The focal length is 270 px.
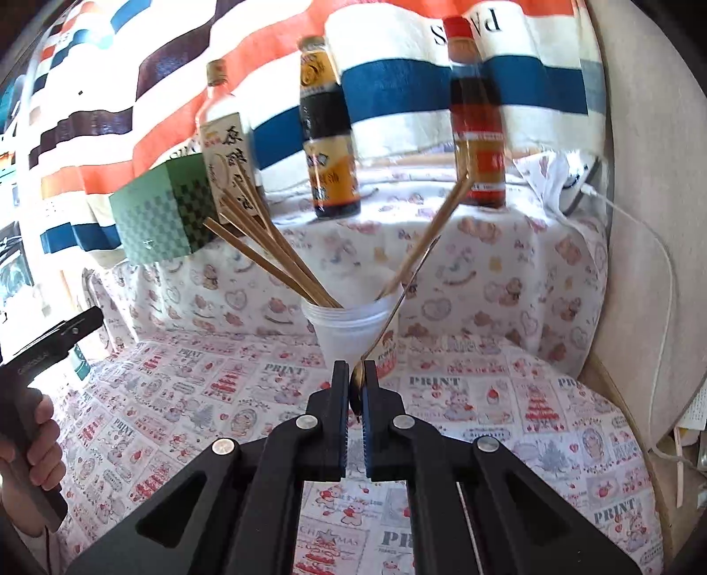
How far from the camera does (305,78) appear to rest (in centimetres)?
23.5

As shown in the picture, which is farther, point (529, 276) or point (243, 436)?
point (529, 276)

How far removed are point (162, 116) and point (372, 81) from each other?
35.5cm

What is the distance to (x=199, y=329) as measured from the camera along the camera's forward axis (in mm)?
401

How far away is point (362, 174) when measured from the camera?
37.8cm

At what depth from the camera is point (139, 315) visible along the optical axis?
41.5 cm

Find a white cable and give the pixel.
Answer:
(670,267)

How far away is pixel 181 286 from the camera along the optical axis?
0.364 metres

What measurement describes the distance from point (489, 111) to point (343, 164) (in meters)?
0.186

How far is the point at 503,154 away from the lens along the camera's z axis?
0.249 metres

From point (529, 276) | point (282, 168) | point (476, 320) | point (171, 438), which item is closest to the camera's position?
point (171, 438)

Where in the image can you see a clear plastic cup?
[354, 327]

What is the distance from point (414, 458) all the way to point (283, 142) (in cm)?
37.4

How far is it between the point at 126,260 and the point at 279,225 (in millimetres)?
379

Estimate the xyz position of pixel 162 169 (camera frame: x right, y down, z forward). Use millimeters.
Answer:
(-240, -162, 248)

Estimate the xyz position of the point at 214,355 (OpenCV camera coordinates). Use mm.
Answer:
(-204, 83, 352)

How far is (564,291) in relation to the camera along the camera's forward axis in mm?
266

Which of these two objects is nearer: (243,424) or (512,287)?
(243,424)

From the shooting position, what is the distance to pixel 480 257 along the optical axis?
274mm

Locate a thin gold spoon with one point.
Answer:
(358,377)
